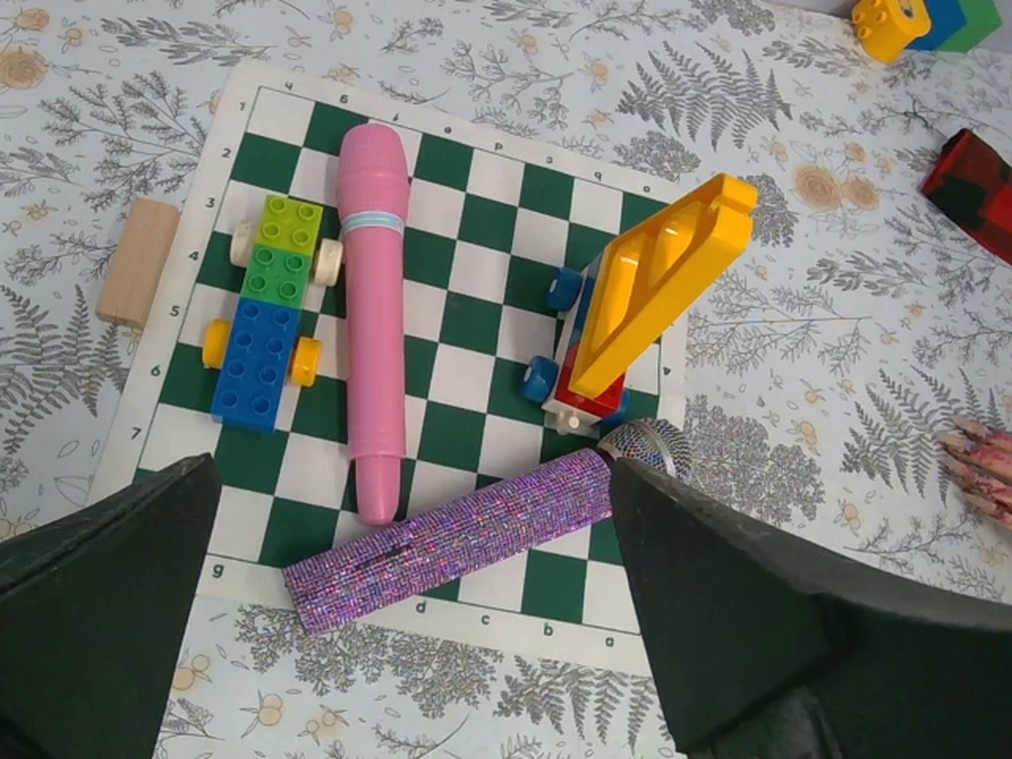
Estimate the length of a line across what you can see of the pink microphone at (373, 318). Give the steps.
True size ≈ 23.5 cm
Opposite edges: (373, 124), (373, 524)
Size in the image = 524 - 124 = 400 px
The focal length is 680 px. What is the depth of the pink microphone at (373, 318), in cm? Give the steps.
Distance from the camera = focal length × true size / size in the image = 680 × 23.5 / 400 = 40.0 cm
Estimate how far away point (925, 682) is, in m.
0.056
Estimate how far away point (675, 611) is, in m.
0.110
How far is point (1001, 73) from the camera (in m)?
0.610
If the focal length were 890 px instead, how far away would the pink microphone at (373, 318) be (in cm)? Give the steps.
Distance from the camera = focal length × true size / size in the image = 890 × 23.5 / 400 = 52.3 cm
